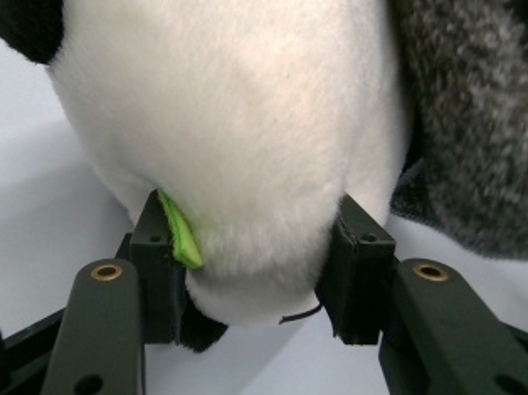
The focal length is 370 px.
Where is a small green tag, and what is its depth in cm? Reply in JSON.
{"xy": [182, 232], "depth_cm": 8.4}
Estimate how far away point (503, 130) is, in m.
0.11
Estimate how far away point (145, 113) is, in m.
0.08
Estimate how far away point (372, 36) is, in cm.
10.5
